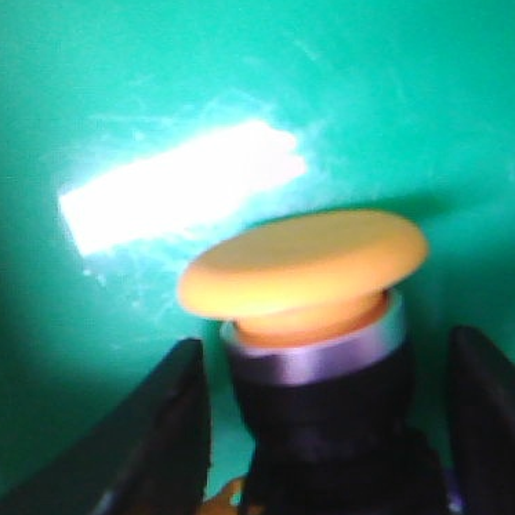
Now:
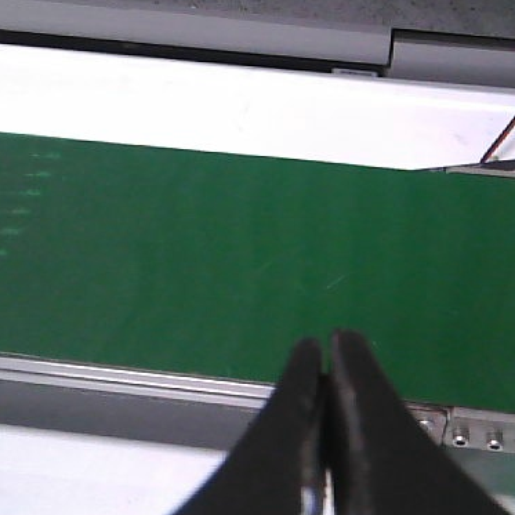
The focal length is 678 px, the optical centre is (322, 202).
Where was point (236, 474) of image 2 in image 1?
on the gripper
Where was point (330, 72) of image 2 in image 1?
out of view
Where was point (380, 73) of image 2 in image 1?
out of view
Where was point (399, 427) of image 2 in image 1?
on the gripper
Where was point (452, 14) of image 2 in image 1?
out of view
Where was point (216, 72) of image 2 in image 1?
out of view
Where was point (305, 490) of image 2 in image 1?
on the gripper
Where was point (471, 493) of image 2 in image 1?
on the gripper
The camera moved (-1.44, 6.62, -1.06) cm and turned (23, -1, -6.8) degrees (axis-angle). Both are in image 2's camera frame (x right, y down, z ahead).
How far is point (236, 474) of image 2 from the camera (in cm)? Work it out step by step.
In image 1: it moves with the camera, so can't triangulate
Depth ≈ 7.3 cm
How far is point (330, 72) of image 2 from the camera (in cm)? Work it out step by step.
In image 1: out of view, so can't triangulate
Depth ≈ 59.1 cm
